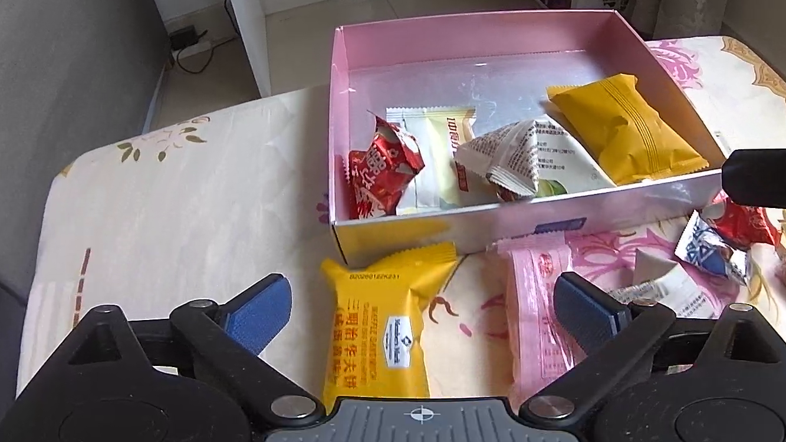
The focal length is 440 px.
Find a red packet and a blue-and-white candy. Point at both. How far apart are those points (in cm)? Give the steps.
Red packet: at (380, 177), depth ~ 24.2 cm
Blue-and-white candy: at (707, 251), depth ~ 22.9 cm
Offset in the image plane ~ 20.5 cm
Depth offset = 24.2 - 22.9 = 1.3 cm
Straight-line distance = sqrt(offset in the image plane**2 + depth offset**2) = sqrt(20.5**2 + 1.3**2) = 20.5 cm
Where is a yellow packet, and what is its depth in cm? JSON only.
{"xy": [625, 130], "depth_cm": 25.0}
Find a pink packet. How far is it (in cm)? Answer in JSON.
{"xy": [536, 313], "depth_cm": 20.4}
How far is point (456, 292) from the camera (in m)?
0.239
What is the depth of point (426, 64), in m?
0.366
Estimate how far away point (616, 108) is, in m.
0.266
